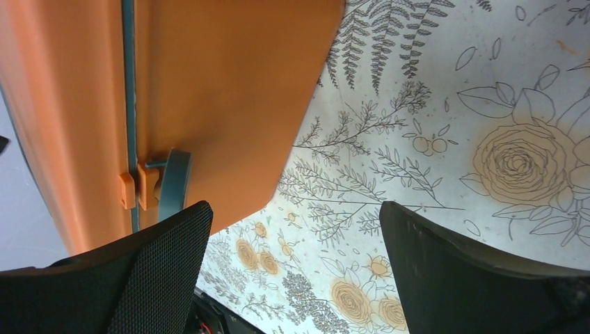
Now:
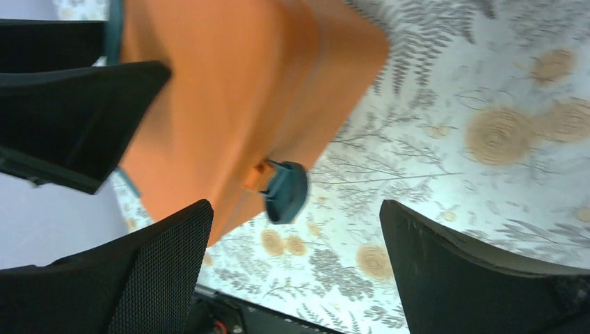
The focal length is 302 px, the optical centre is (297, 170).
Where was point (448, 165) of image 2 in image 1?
[442, 195]
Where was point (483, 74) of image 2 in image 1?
[503, 60]
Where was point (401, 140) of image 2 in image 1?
[382, 153]
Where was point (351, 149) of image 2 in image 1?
[322, 158]
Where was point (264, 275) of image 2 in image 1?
[241, 287]
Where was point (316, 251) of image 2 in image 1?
[289, 274]
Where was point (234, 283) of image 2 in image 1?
[217, 288]
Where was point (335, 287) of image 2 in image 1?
[309, 317]
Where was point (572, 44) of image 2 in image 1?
out of view
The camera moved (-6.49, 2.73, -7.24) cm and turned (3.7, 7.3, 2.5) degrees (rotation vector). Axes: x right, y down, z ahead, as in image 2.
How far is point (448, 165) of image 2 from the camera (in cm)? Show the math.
Same point in image 1: (442, 195)
Lens distortion: small
With the camera's turn undone = (442, 195) rotated by (-3.7, -7.3, -2.5) degrees = (399, 208)
Parallax in x = 399 - 448 = -49 px
Pixels from centre = 399 - 297 = 102 px
Depth = (focal length * move right - pixels from centre * move ahead) / parallax = (302 * (-6.49) - 102 * (-7.24)) / (-49) = (-1959.98 - (-738.48)) / (-49) = -1221.5 / (-49) = 24.9 cm
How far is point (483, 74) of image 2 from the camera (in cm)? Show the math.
Same point in image 1: (503, 60)
Lens distortion: small
With the camera's turn undone = (503, 60) rotated by (-3.7, -7.3, -2.5) degrees = (443, 81)
Parallax in x = 443 - 483 = -40 px
Pixels from centre = 443 - 297 = 146 px
Depth = (focal length * move right - pixels from centre * move ahead) / parallax = (302 * (-6.49) - 146 * (-7.24)) / (-40) = (-1959.98 - (-1057.04)) / (-40) = -902.94 / (-40) = 22.6 cm
